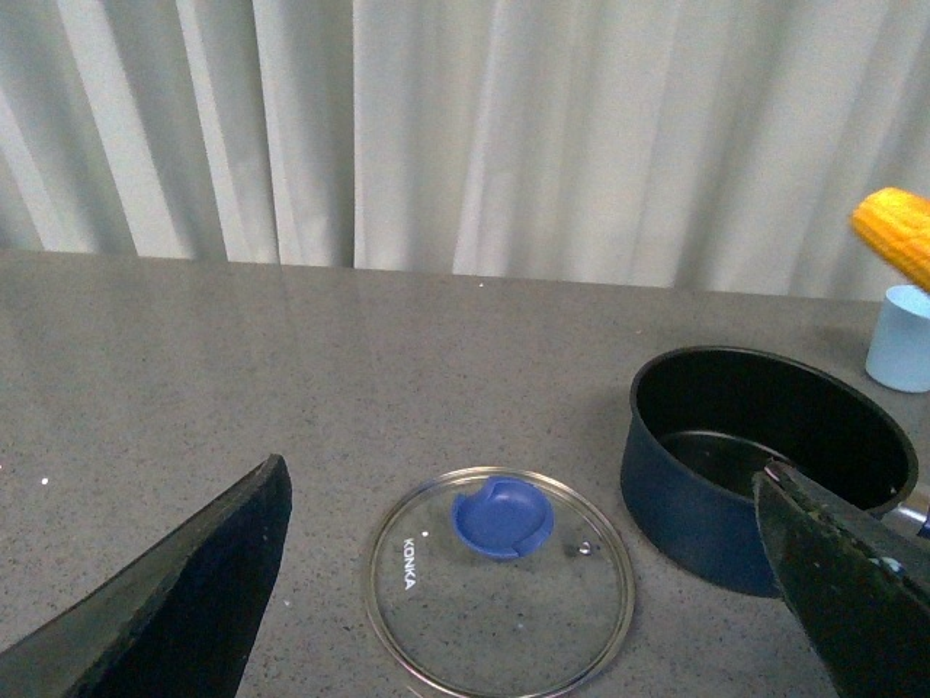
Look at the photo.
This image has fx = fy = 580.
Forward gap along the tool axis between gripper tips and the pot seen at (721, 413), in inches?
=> 11.8in
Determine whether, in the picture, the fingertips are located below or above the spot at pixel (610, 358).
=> below
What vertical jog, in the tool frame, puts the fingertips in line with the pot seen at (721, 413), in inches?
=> down 7.9in
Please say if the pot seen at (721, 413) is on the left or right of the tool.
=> right
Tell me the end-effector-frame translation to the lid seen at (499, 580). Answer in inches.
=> right 0.5in, down 8.9in and forward 6.3in
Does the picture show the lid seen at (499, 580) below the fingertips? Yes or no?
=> yes
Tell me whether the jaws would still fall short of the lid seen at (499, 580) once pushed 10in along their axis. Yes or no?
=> no
